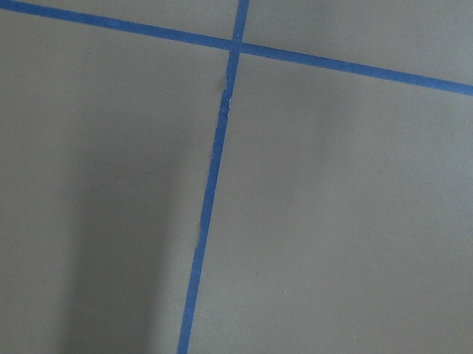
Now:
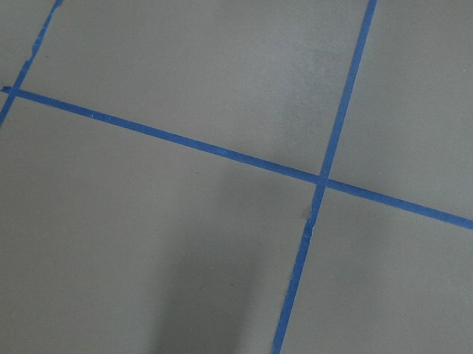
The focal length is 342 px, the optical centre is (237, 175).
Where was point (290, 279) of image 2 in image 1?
[210, 159]
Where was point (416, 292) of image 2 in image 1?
[341, 153]
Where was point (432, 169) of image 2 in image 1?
[355, 19]
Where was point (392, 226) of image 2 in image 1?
[315, 87]
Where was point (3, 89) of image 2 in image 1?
out of view
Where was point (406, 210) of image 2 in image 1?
[328, 68]
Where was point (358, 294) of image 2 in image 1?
[283, 163]
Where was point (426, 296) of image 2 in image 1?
[352, 155]
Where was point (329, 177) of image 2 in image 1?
[243, 40]
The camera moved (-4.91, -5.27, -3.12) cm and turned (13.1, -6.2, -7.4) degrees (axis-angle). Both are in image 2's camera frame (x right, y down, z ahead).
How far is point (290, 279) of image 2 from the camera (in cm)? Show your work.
Match in image 1: (210, 159)
Lens distortion: small
Corrected for the turn = (210, 159) rotated by (-13.1, 6.2, 7.4) degrees = (244, 237)
Parallax in x = 244 - 290 = -46 px
Pixels from centre = 244 - 237 = 7 px
Depth = (focal length · move right - pixels from centre · move ahead) / parallax = (342 · (-4.91) - 7 · (-3.12)) / (-46) = (-1679.22 - (-21.84)) / (-46) = -1657.38 / (-46) = 36.0 cm
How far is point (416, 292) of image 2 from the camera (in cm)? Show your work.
Match in image 1: (341, 153)
Lens distortion: small
Corrected for the turn = (341, 153) rotated by (-13.1, 6.2, 7.4) degrees = (382, 249)
Parallax in y = 249 - 292 = -43 px
Pixels from centre = 249 - 175 = 74 px
Depth = (focal length · move down - pixels from centre · move ahead) / parallax = (342 · (-5.27) - 74 · (-3.12)) / (-43) = (-1802.34 - (-230.88)) / (-43) = -1571.46 / (-43) = 36.5 cm
